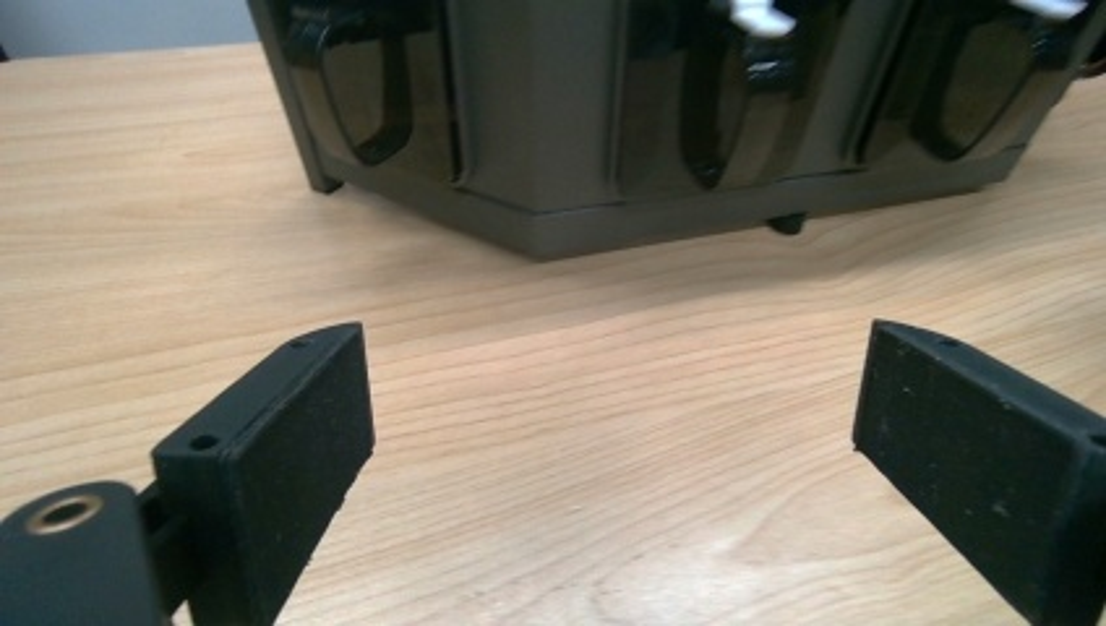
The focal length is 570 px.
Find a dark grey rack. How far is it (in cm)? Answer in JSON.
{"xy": [562, 157], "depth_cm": 23.7}
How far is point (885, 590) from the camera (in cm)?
16.3
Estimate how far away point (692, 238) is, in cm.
29.1
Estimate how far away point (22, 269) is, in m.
0.264
